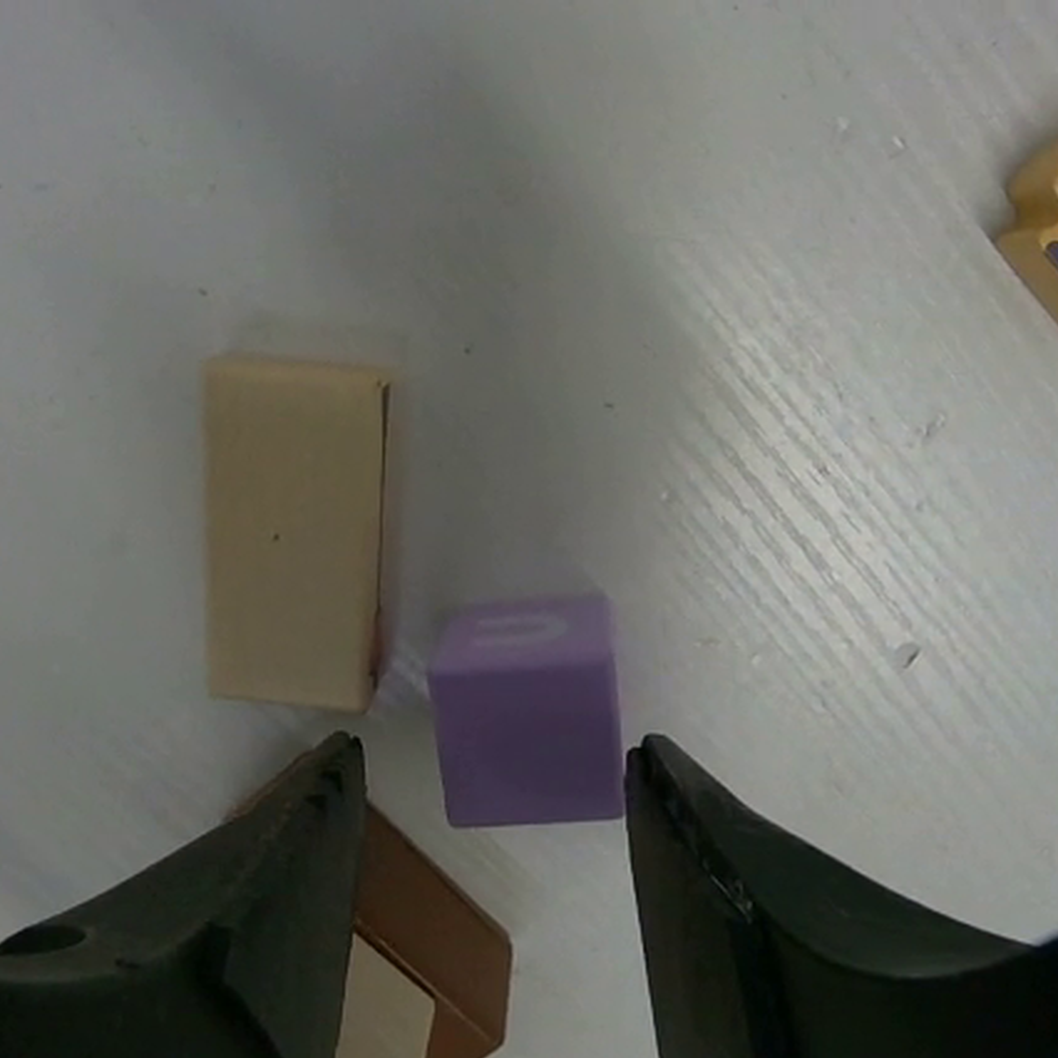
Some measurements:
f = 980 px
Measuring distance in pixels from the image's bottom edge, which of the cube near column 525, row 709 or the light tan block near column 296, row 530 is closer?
the cube

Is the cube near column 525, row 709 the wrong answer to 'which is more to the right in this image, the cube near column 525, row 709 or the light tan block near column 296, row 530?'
no

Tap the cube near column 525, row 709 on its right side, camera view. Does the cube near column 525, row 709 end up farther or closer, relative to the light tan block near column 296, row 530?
closer

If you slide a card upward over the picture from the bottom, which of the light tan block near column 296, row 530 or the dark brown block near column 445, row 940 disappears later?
the light tan block

